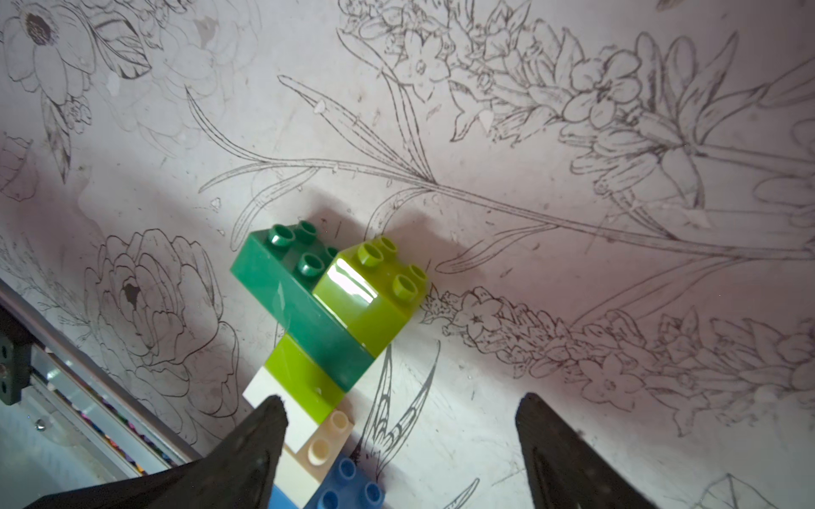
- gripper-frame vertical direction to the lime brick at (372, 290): Up.
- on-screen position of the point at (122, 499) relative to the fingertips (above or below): Below.
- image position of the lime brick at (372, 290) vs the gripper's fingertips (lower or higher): Higher.
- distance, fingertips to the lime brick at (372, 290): 0.04 m.
